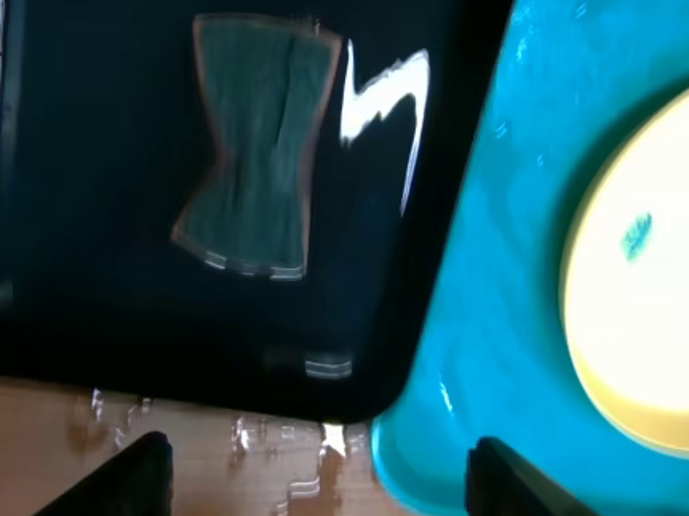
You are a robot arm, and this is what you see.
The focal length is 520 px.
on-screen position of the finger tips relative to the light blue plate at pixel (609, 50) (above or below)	below
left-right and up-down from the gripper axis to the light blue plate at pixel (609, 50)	12.1cm to the right, then 6.2cm up
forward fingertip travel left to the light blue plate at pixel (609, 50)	16.4cm
